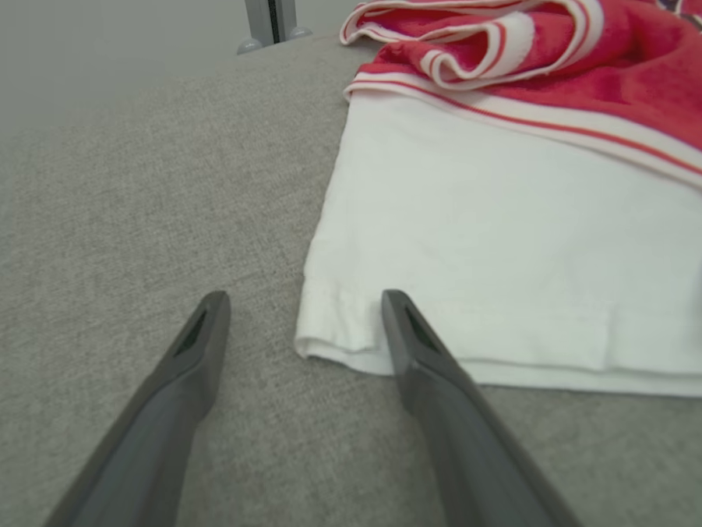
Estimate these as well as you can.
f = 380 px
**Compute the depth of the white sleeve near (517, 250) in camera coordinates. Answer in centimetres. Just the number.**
11.5

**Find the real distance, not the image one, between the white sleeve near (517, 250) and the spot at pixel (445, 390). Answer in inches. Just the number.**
2.3

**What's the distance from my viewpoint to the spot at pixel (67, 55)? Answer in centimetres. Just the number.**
41.8

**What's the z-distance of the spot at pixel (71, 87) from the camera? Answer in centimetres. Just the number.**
44.3

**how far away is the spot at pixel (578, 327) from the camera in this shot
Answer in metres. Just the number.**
0.097

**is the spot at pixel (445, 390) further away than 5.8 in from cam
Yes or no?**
No.

